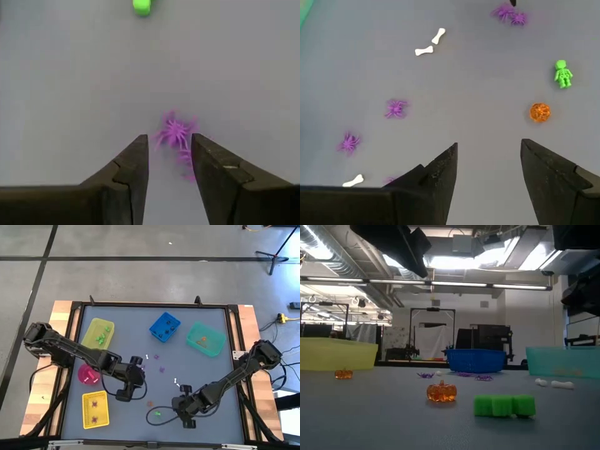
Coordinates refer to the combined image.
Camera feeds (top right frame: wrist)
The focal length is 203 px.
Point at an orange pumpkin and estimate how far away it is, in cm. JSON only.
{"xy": [540, 112], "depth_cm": 23.7}
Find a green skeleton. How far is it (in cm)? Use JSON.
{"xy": [563, 74], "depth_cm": 24.4}
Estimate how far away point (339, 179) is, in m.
0.250
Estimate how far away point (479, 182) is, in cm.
23.3
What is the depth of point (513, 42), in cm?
27.3
